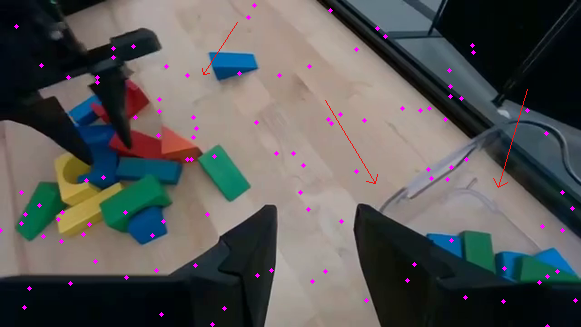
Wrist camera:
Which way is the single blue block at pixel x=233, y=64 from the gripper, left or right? Left
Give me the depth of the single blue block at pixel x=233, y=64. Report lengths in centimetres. 40 centimeters
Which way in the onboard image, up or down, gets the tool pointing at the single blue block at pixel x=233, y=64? Up
